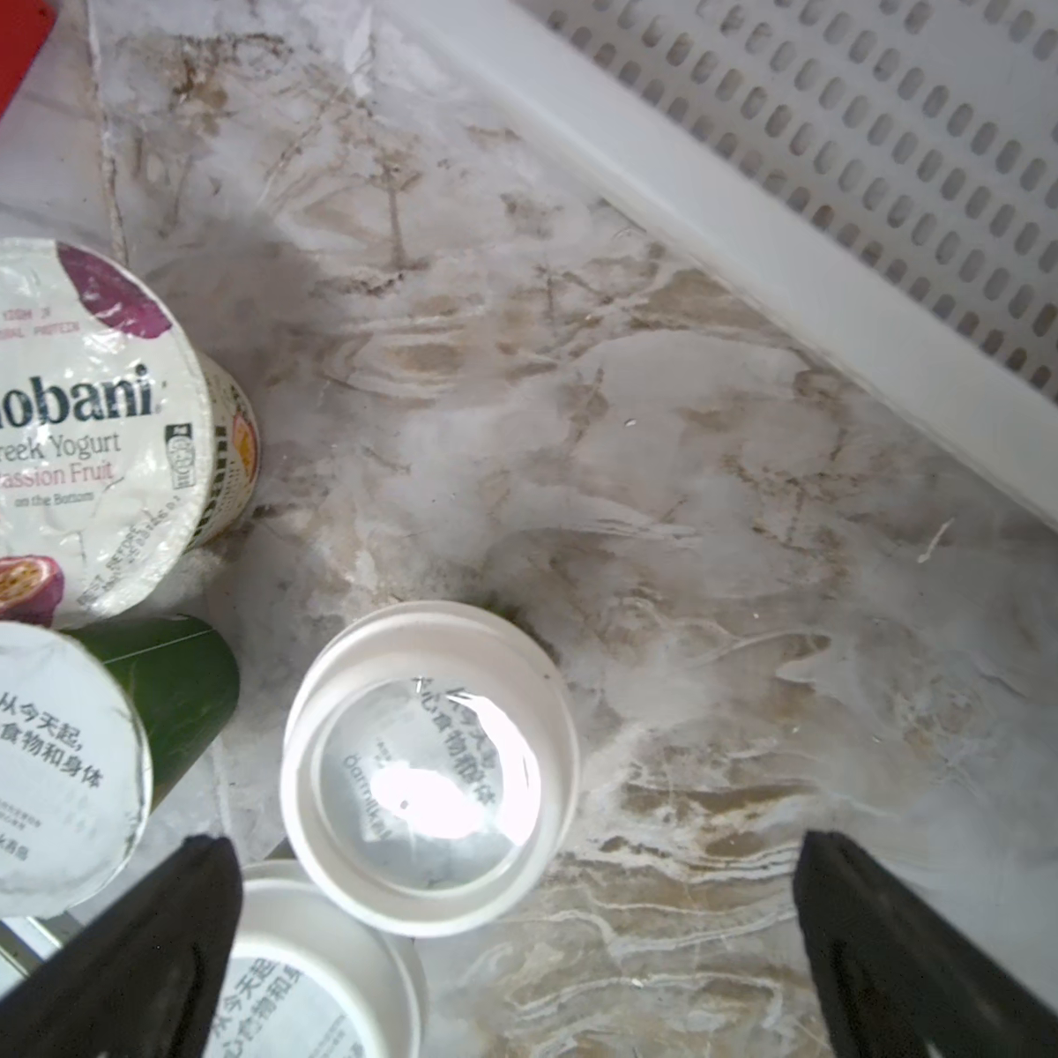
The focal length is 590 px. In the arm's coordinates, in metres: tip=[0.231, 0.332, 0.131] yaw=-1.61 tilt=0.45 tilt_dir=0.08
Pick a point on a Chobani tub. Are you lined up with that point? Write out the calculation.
Chobani tub: pixel (60, 443)
Going straight down, the gripper lands at: (532, 773)
Offset right in the picture ≈ -0.127 m
Offset up in the picture ≈ 0.069 m
Picture right, in the arm's axes = (cos(yaw), sin(yaw)) = (cos(-1.61), sin(-1.61)) = (-0.039, -0.999)
Picture up, in the arm's axes = (-sin(yaw), cos(yaw)) = (0.999, -0.039)
Move = offset right * picture right + offset up * picture up = -0.127 * (-0.039, -0.999) + 0.069 * (0.999, -0.039) = (0.074, 0.124) m
Goal = tip + move = (0.231, 0.332) + (0.074, 0.124) = (0.305, 0.456) m
Length of the move = sqrt(0.074^2 + 0.124^2) = 0.144 m
Lined up (within 0.02 m)? 0.144 >= 0.02, so no
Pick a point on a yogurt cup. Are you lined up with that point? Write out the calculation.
Yogurt cup: pixel (36, 733)
Going straight down, the gripper lands at: (532, 773)
Offset right in the picture ≈ -0.127 m
Offset up in the picture ≈ -0.001 m
Picture right, in the arm's axes = (cos(yaw), sin(yaw)) = (cos(-1.61), sin(-1.61)) = (-0.039, -0.999)
Picture up, in the arm's axes = (-sin(yaw), cos(yaw)) = (0.999, -0.039)
Move = offset right * picture right + offset up * picture up = -0.127 * (-0.039, -0.999) + (-0.001) * (0.999, -0.039) = (0.004, 0.127) m
Goal = tip + move = (0.231, 0.332) + (0.004, 0.127) = (0.235, 0.459) m
Length of the move = sqrt(0.004^2 + 0.127^2) = 0.127 m
Lined up (within 0.02 m)? 0.127 >= 0.02, so no
